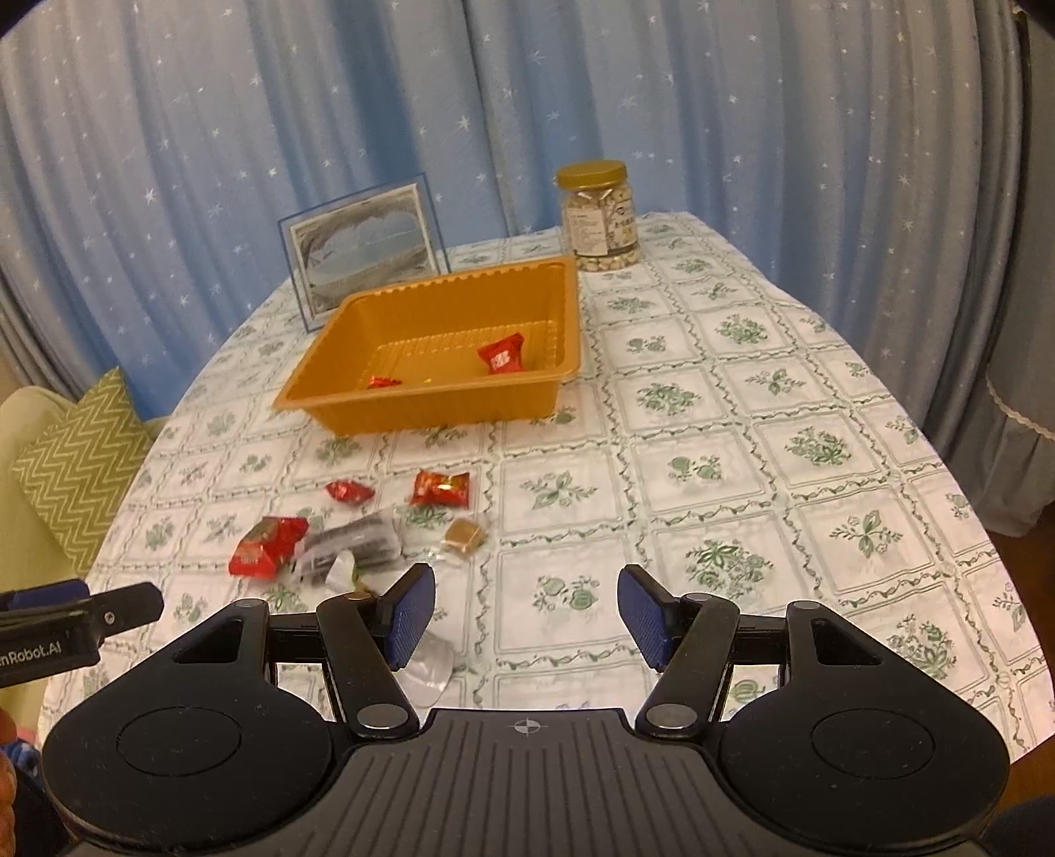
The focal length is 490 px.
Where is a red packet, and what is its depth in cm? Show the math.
Location: (434, 489)
Opposite edges: (413, 487), (469, 490)
Apparent size = sqrt((469 - 413)^2 + (490 - 487)^2) = 56 px
Actual size: about 4.3 cm
Depth = focal length * actual size / apparent size = 490 * 4.3 / 56 = 37.6 cm
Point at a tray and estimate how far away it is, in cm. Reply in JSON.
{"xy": [422, 331], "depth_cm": 54.6}
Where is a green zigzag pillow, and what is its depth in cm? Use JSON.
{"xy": [104, 424], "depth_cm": 77.2}
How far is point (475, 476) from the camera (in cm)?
37.6
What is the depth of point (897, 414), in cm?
32.9
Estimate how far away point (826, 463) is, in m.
0.314
